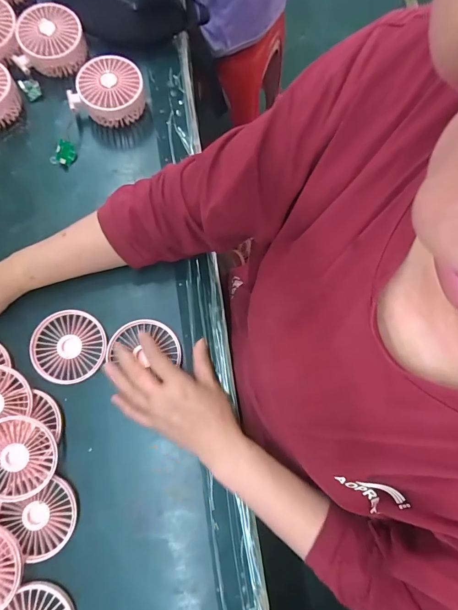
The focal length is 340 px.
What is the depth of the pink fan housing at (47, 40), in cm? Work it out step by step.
Edges: (51, 2), (51, 77)
Real size ≈ 10.9 cm
Size in the image = 77 − 2 = 75 px
Depth = focal length × real size / size in the image = 340 × 10.9 / 75 = 49.4 cm
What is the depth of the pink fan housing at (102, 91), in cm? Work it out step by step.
Edges: (67, 92), (145, 92)
Real size ≈ 11.0 cm
Size in the image = 145 − 67 = 78 px
Depth = focal length × real size / size in the image = 340 × 11.0 / 78 = 47.9 cm
